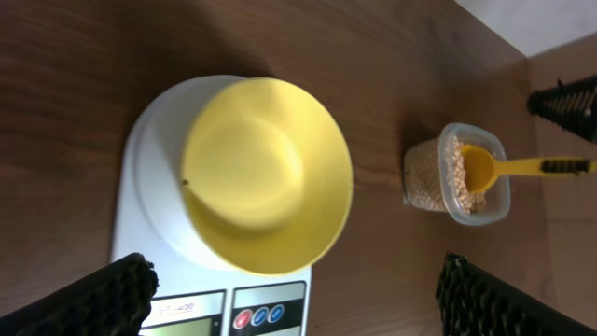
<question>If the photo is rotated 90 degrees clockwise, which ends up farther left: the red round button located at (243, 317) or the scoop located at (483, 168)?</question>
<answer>The red round button</answer>
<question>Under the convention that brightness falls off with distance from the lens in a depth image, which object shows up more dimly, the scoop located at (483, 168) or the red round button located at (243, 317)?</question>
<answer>The scoop</answer>
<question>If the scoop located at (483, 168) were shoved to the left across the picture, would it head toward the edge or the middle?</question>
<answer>The middle</answer>
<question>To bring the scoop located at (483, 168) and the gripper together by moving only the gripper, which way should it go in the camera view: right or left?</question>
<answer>Right</answer>
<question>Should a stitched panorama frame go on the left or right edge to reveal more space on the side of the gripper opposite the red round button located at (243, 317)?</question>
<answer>Right</answer>
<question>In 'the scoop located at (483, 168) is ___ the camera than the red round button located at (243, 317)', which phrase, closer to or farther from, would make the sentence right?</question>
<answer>Farther from</answer>
